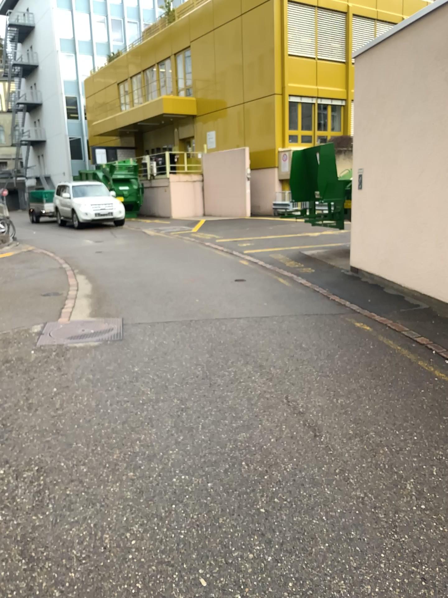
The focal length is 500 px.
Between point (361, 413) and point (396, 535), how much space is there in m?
1.19

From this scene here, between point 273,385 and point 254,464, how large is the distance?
112cm

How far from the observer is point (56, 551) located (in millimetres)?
2170

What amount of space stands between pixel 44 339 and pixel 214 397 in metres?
2.07

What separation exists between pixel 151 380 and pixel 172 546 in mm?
1832

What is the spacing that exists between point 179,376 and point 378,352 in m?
1.81

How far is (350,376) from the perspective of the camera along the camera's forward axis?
13.3ft

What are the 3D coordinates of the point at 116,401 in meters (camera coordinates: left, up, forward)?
(0.76, -0.78, 3.59)

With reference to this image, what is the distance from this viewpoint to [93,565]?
6.86ft

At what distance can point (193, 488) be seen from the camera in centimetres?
260

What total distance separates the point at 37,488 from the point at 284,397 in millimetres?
1796

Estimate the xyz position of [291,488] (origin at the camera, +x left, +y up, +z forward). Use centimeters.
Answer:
(-36, -102, 260)

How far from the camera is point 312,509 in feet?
7.99

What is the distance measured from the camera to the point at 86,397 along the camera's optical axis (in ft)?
12.0

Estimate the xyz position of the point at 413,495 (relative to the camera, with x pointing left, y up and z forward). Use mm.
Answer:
(-968, -1033, 2547)

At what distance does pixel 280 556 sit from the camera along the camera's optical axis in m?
2.14

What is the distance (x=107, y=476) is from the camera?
2.70 m

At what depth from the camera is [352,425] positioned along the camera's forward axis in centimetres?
325
